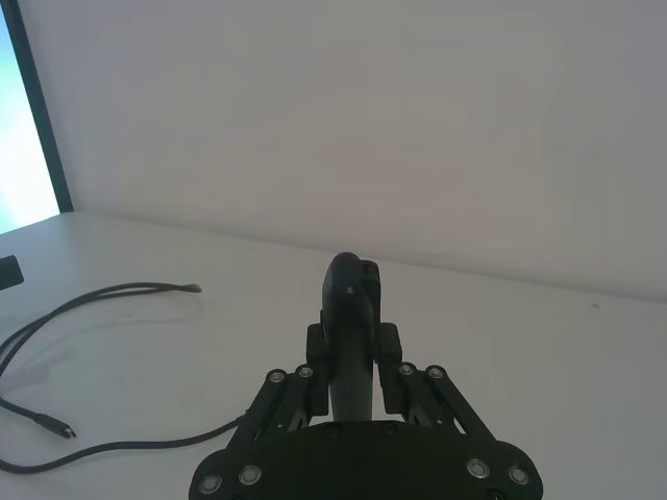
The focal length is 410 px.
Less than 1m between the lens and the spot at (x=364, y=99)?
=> Yes.
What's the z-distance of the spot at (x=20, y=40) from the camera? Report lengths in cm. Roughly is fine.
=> It's about 68cm away.
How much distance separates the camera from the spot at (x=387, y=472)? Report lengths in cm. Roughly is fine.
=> The depth is 10cm.
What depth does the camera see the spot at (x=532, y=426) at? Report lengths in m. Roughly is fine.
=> Close to 0.33m.
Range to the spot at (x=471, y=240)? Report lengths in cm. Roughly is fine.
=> Estimated at 58cm.
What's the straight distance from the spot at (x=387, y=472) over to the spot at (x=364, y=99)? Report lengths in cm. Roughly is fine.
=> ~51cm
